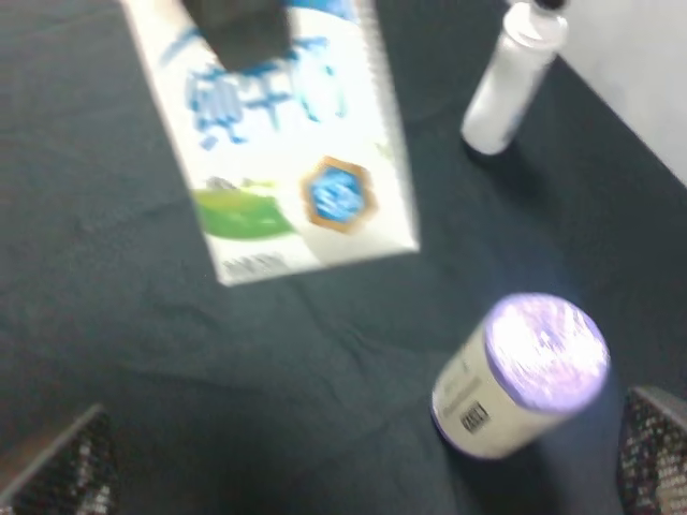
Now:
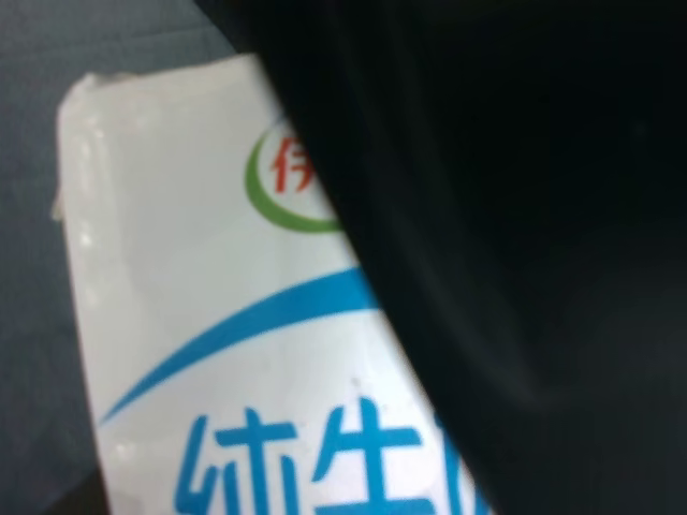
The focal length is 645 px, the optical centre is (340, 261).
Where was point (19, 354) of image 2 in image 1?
[123, 237]
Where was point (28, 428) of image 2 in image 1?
[138, 286]
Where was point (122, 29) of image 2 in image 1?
out of view
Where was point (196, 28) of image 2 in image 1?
out of view
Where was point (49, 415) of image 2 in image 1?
[152, 277]
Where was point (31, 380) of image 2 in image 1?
[135, 254]
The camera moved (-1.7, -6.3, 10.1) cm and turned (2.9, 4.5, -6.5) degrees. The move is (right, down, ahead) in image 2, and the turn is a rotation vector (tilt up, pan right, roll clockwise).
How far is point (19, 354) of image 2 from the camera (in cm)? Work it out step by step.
Same point in image 1: (123, 237)
Lens distortion: small
Without the rotation = (123, 237) rotated by (-2.9, -4.5, 6.5) degrees = (68, 241)
Parallax in y = 241 - 354 = -113 px
Pixels from centre = 241 - 261 = -20 px
Depth = (focal length * move down - pixels from centre * move ahead) / parallax = (645 * (-6.3) - (-20) * 10.1) / (-113) = (-4063.5 - (-202)) / (-113) = -3861.5 / (-113) = 34.2 cm
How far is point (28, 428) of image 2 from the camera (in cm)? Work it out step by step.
Same point in image 1: (138, 286)
Lens distortion: small
Without the rotation = (138, 286) rotated by (-2.9, -4.5, 6.5) degrees = (77, 293)
Parallax in y = 293 - 428 = -135 px
Pixels from centre = 293 - 261 = 32 px
Depth = (focal length * move down - pixels from centre * move ahead) / parallax = (645 * (-6.3) - 32 * 10.1) / (-135) = (-4063.5 - 323.2) / (-135) = -4386.7 / (-135) = 32.5 cm
